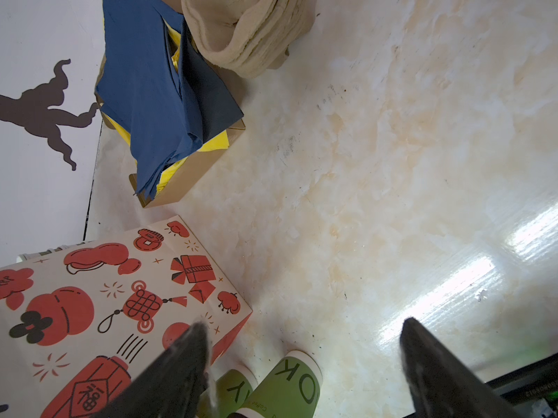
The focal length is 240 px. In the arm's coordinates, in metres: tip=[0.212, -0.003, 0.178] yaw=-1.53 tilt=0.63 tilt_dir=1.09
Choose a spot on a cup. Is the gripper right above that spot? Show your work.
Cup: at (285, 397)
Where the gripper would land: (391, 225)
Gap right in the image ≈ -0.086 m
Gap up in the image ≈ -0.179 m
Image right, in the arm's axes = (cos(yaw), sin(yaw)) = (cos(-1.53), sin(-1.53)) = (0.041, -0.999)
Image up, in the arm's axes = (-sin(yaw), cos(yaw)) = (0.999, 0.041)
Move = gap right · image right + gap up · image up = -0.086 · (0.041, -0.999) + (-0.179) · (0.999, 0.041) = (-0.182, 0.079) m
New position = tip + move = (0.212, -0.003) + (-0.182, 0.079) = (0.030, 0.076) m
Distance to move = √((-0.182)² + 0.079²) = 0.198 m
Lined up (within 0.02 m)? 0.198 ≥ 0.02, so no
